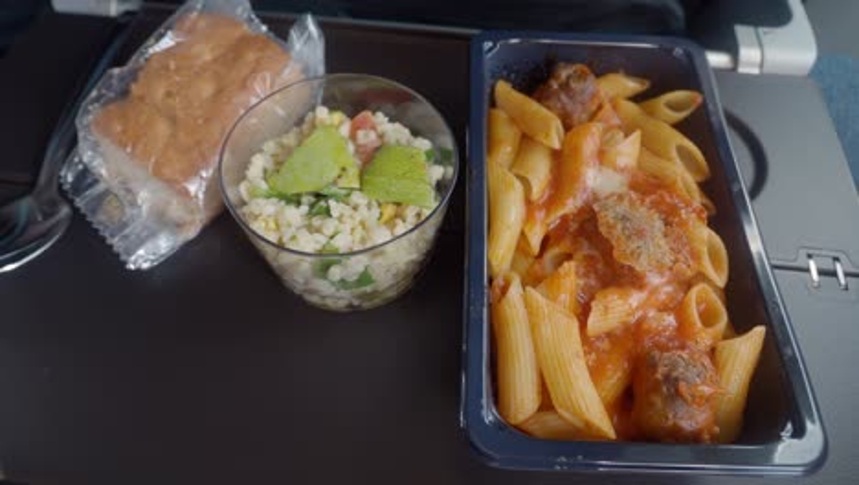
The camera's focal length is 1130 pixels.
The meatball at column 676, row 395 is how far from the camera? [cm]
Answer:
It's 35.3 cm away.
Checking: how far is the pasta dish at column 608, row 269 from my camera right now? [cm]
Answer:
That's 39.2 cm.
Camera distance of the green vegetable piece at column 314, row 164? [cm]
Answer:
The camera is 38.8 cm from the green vegetable piece at column 314, row 164.
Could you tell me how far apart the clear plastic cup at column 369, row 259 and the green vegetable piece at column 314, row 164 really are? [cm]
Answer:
Approximately 4.1 cm.
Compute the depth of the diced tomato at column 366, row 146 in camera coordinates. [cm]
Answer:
I'd say 40.4 cm.
